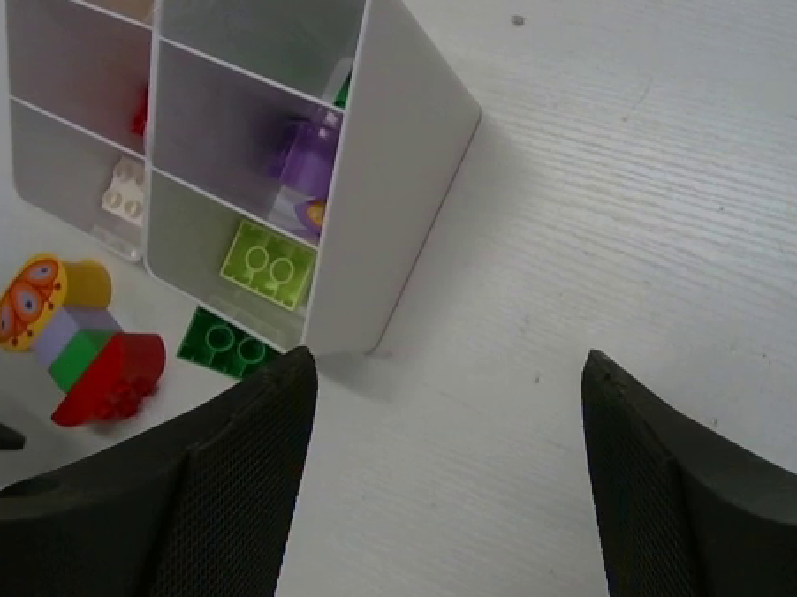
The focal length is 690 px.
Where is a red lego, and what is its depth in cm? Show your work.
Position in the image: (124, 375)
Edge pixels: (86, 422), (157, 334)
Size in the image = √((157 - 86)² + (422 - 334)²) = 113 px
True size ≈ 5.9 cm
Distance = focal length · true size / size in the image = 690 · 5.9 / 113 = 36.0 cm
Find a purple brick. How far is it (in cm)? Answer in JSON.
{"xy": [73, 318], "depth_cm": 37.8}
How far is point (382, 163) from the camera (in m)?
0.281
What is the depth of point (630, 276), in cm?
32.2
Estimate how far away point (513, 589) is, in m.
0.324
